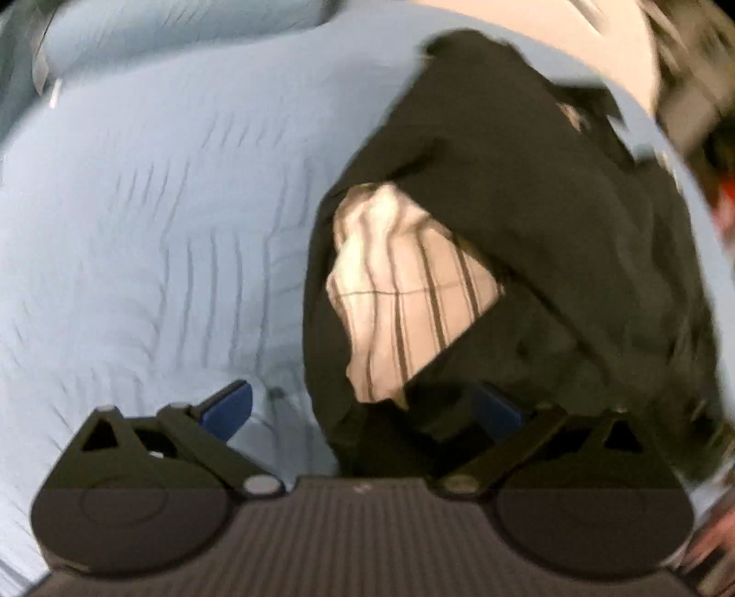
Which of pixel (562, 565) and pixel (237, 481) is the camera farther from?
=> pixel (237, 481)
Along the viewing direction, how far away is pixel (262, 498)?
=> 2.4 in
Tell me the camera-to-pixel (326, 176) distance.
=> 10.2 in
